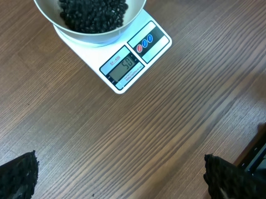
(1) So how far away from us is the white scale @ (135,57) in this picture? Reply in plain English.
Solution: 334 millimeters or so.
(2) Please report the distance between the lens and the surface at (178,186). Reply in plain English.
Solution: Somewhere near 338 millimeters.
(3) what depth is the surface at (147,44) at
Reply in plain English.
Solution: Roughly 340 millimeters from the viewpoint.
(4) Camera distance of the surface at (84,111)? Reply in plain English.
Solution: It's 329 millimeters away.
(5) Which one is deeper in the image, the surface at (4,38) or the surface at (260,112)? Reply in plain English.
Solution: The surface at (260,112) sits farther back.
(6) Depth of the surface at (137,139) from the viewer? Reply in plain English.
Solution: It's roughly 337 millimeters from the lens.
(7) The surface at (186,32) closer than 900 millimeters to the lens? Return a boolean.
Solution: True
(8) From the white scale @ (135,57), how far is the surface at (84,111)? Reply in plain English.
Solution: Approximately 138 millimeters.
